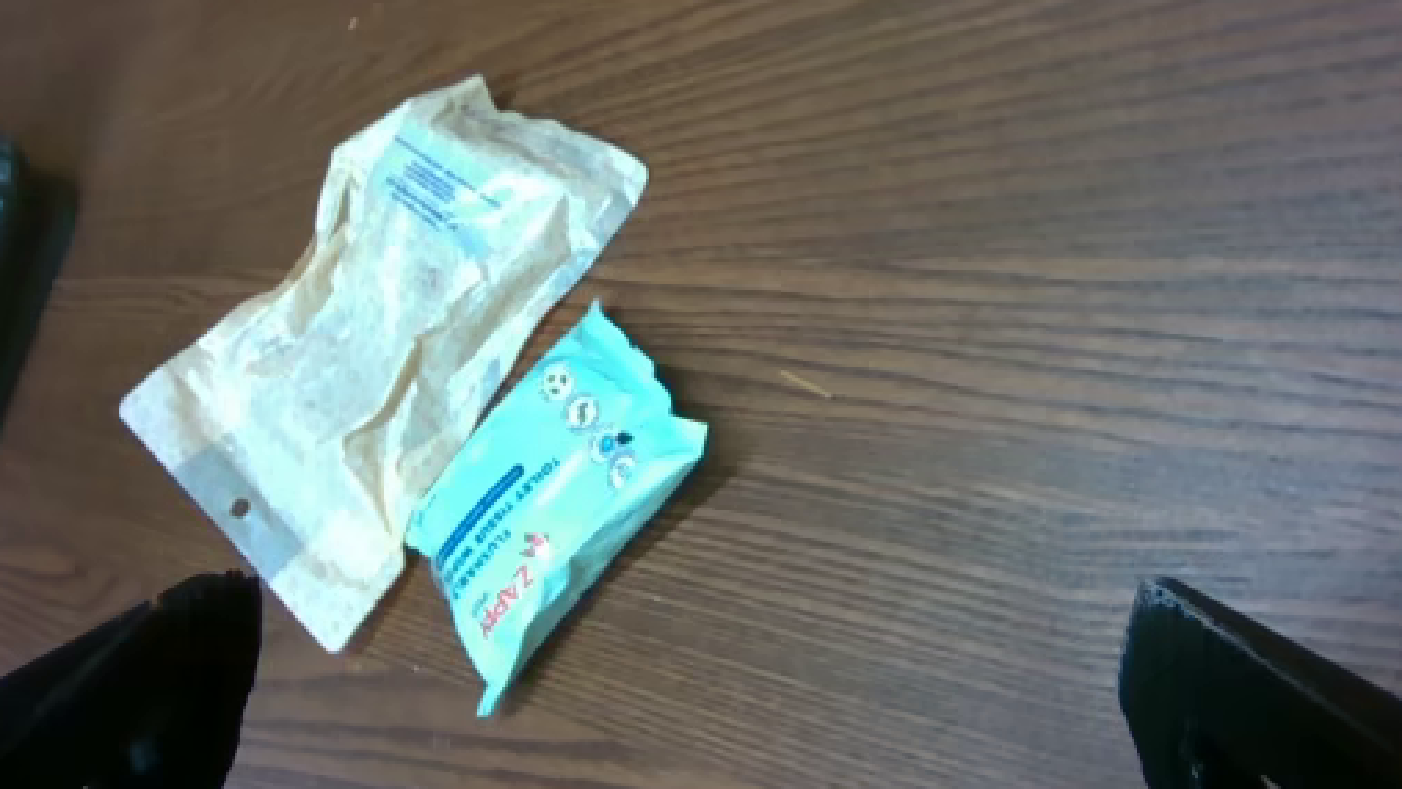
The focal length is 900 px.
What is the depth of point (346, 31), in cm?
50.3
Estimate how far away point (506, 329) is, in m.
0.360
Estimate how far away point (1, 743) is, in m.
0.061
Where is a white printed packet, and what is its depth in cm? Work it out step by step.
Pixel: (302, 420)
Endpoints: (227, 530), (553, 123)
Size in the image = √((553 − 227)² + (530 − 123)²) = 521 px
Real size ≈ 23.2 cm
Distance = focal length × real size ÷ size in the image = 900 × 23.2 ÷ 521 = 40.1 cm
